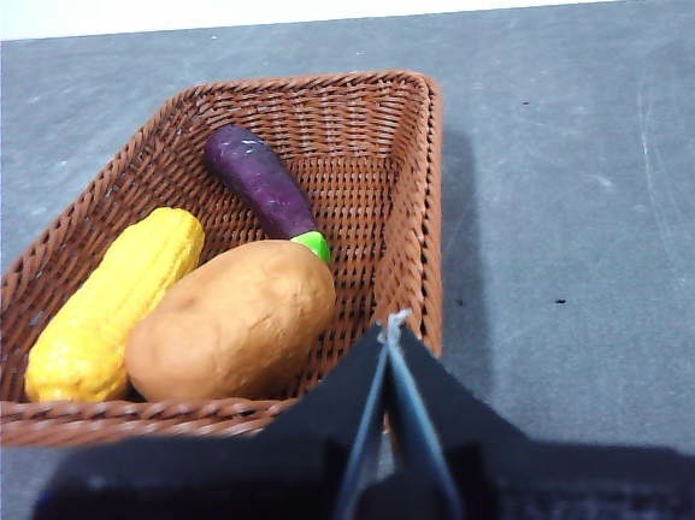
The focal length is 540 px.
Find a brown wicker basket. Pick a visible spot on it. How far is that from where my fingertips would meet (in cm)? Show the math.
Where the fingertips would meet: at (394, 334), depth ≈ 13.4 cm
Brown wicker basket: at (357, 135), depth ≈ 39.8 cm
Ahead = object depth − fingertip depth = 39.8 − 13.4 = 26.4 cm
Right of the fingertips ≈ -2.8 cm
Down from the fingertips ≈ -9.5 cm
Total distance = √(ahead² + right² + down²) = √(26.4² + (-2.8)² + (-9.5)²) = 28.2 cm
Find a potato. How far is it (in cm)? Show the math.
Location: (234, 330)
Opposite edges: (140, 321), (331, 317)
Apparent span = √((331 − 140)² + (321 − 317)²) = 191 px
Actual span ≈ 7.6 cm
Depth = focal length × actual span ÷ apparent span = 540 × 7.6 ÷ 191 = 21.5 cm
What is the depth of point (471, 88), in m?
0.51
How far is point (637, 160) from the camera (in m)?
0.39
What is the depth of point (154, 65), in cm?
63.6
